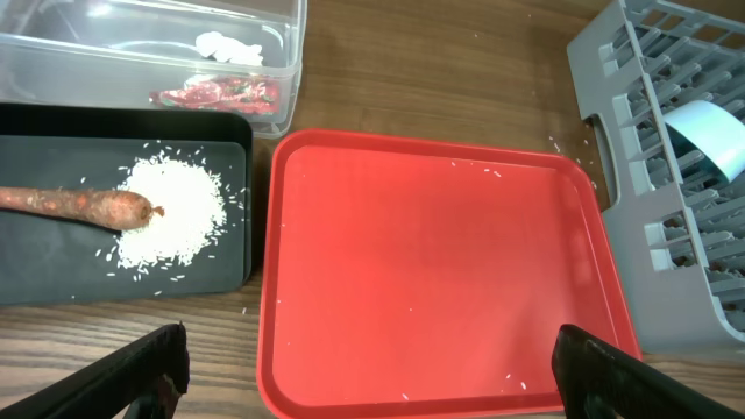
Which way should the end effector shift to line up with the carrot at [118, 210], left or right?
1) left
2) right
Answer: 1
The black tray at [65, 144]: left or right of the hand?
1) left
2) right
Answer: 1
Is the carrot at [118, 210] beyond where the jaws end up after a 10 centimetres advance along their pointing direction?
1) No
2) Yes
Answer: 2
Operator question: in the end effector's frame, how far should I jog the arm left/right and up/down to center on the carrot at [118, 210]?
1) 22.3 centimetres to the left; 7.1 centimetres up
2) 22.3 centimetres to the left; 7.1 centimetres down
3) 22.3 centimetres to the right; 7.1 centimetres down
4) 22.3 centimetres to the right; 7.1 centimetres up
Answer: 2
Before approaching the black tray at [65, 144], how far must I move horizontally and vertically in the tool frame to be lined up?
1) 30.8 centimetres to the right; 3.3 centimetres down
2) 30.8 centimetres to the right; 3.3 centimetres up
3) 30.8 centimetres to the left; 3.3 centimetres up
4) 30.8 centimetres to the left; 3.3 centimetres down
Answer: 4
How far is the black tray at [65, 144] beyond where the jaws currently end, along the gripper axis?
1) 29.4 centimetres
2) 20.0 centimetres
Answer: 1
